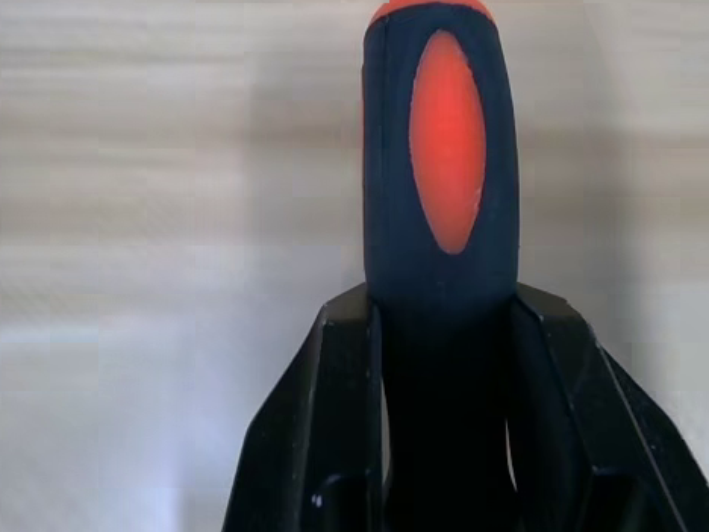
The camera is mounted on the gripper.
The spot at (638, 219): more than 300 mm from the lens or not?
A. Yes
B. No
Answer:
B. No
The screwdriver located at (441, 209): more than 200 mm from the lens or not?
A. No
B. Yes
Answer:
A. No
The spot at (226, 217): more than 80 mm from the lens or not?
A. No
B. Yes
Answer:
B. Yes
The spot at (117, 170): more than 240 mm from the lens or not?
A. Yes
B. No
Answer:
B. No
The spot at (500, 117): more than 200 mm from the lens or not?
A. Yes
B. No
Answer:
B. No
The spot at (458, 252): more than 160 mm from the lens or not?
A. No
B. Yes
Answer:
A. No
